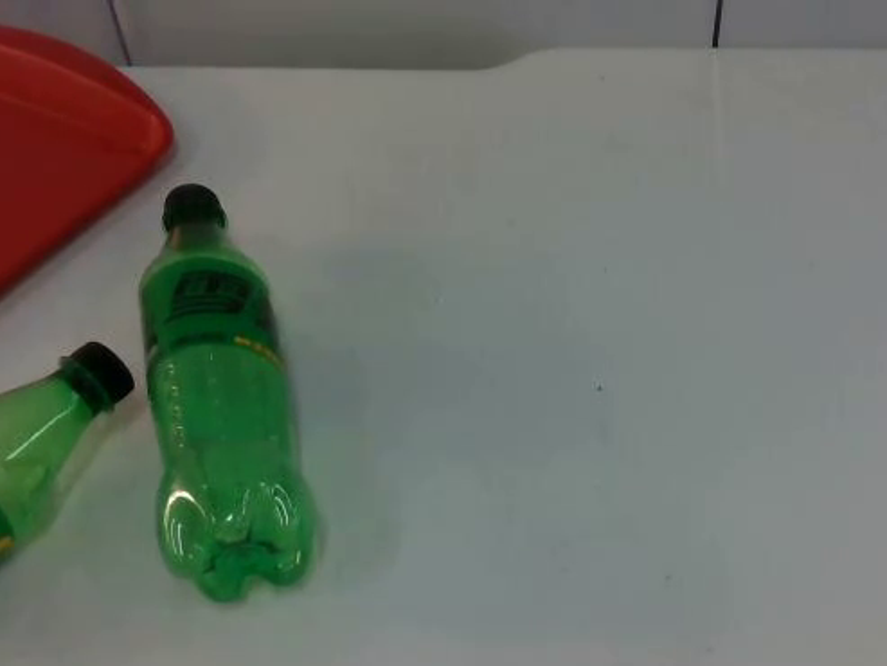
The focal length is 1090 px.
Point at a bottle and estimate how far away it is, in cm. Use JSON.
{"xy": [234, 504], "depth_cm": 43.5}
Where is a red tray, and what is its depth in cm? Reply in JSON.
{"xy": [58, 134], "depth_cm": 66.5}
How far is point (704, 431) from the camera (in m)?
0.511
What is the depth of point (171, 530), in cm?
43.6
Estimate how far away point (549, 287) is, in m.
0.578
